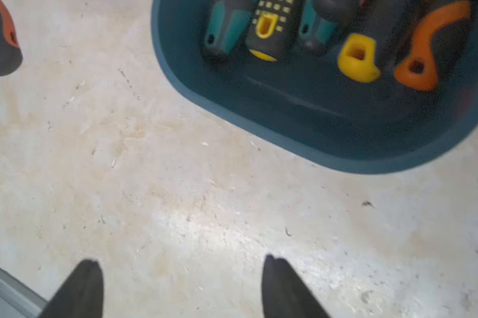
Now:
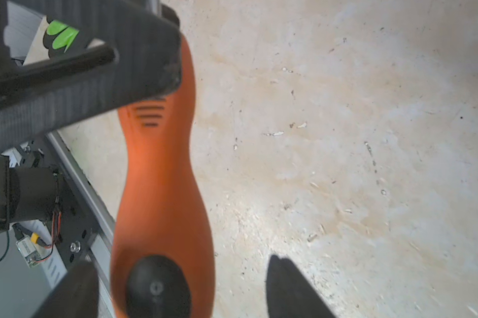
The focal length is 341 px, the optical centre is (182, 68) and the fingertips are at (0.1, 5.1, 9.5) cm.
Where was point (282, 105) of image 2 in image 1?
[67, 75]
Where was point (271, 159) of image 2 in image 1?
[74, 122]
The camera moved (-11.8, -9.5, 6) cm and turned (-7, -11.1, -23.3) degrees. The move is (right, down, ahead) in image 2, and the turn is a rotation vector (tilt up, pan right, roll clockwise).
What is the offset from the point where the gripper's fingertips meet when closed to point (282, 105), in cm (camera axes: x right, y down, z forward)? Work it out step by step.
Match in image 1: (67, 75)
Lens distortion: small
With the camera's turn undone = (67, 75) rotated by (7, 11.1, 23.3) degrees = (149, 3)
Shift in x = 149 - 282 = -133 px
Pixels from centre = 149 - 182 = -33 px
Depth = (focal length * move right - pixels from centre * move ahead) / shift = (341 * (-11.8) - (-33) * 6) / (-133) = (-4023.8 - (-198)) / (-133) = -3825.8 / (-133) = 28.8 cm
Right of the camera ~ 8.4 cm
Down from the camera ~ 2.8 cm
Offset = (right, down, depth) - fingertips = (8.4, 2.8, 28.8) - (0.1, 5.1, 9.5) = (8.3, -2.3, 19.3) cm
Would the fingertips close on that exact spot? no
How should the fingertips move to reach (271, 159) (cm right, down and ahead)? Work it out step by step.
Match in image 1: (74, 122)
Lens distortion: small
With the camera's turn undone = (74, 122) rotated by (7, 11.1, 23.3) degrees = (138, 48)
Shift in x = 138 - 271 = -133 px
Pixels from centre = 138 - 182 = -44 px
Depth = (focal length * move right - pixels from centre * move ahead) / shift = (341 * (-11.8) - (-44) * 6) / (-133) = (-4023.8 - (-264)) / (-133) = -3759.8 / (-133) = 28.3 cm
Right of the camera ~ 7.4 cm
Down from the camera ~ 7.0 cm
Offset = (right, down, depth) - fingertips = (7.4, 7.0, 28.3) - (0.1, 5.1, 9.5) = (7.3, 1.9, 18.8) cm
Would the fingertips close on that exact spot? no
